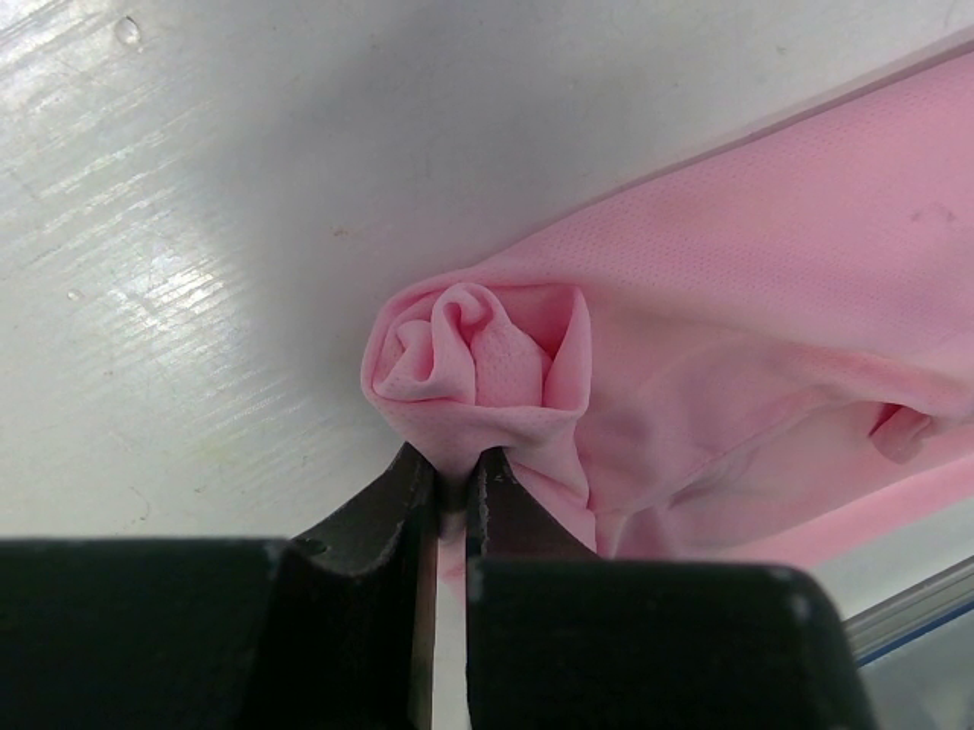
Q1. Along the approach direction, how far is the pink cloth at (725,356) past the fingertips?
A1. The pink cloth at (725,356): 1.0 inches.

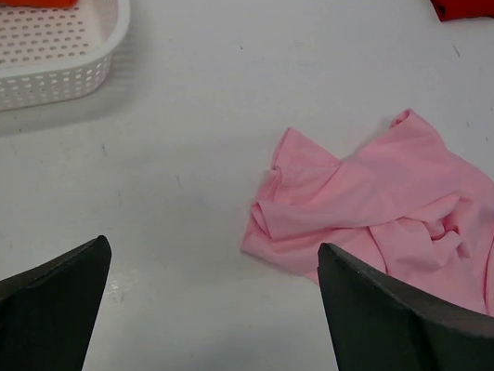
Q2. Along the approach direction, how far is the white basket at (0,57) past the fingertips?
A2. The white basket at (0,57): 11.3 inches.

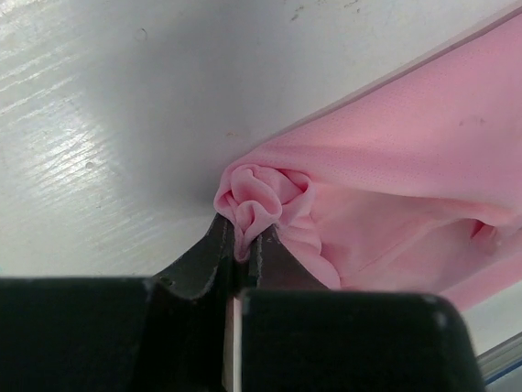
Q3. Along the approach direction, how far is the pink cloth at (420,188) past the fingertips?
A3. The pink cloth at (420,188): 0.9 inches.

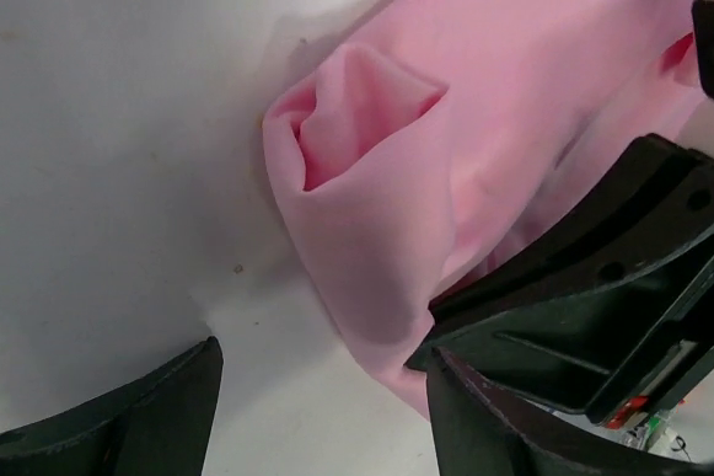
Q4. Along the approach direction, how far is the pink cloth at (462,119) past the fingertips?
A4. The pink cloth at (462,119): 2.8 inches.

